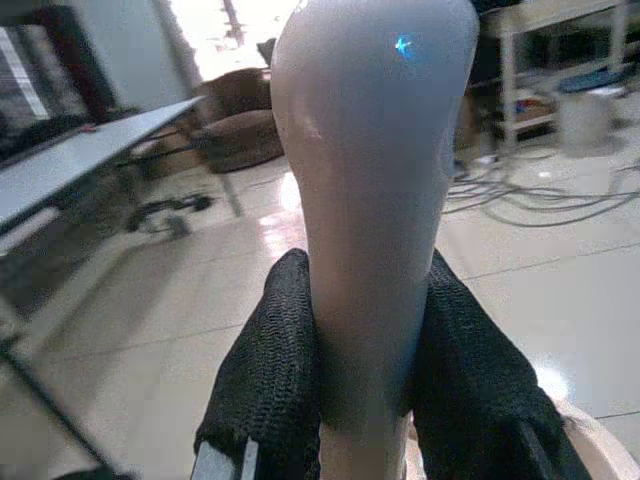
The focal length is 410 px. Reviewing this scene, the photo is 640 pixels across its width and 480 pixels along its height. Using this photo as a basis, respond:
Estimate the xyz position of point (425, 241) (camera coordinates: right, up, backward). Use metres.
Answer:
(0.015, 0.000, -0.062)

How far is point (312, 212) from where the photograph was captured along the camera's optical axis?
0.201 feet

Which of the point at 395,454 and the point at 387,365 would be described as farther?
the point at 395,454

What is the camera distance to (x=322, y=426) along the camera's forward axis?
0.259ft

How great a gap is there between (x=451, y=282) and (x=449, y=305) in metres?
0.012

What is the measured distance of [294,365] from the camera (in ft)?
0.196

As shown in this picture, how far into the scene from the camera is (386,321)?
0.064 metres

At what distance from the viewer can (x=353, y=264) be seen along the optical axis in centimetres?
6.0

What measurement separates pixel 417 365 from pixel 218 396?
0.113 ft

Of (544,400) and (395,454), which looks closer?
(544,400)

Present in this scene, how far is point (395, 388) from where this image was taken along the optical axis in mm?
72

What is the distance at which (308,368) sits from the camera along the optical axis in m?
0.061

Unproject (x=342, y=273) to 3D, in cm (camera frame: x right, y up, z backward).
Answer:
(0.3, -0.5, -6.2)

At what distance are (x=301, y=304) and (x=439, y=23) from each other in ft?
0.157

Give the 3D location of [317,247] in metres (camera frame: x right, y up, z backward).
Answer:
(-0.001, -0.001, -0.063)

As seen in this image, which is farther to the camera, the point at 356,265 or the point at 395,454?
the point at 395,454

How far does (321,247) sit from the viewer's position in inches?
2.45

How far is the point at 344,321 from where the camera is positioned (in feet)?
0.213

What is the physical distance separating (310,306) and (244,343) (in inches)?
0.49

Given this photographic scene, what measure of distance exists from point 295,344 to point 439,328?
0.024 metres
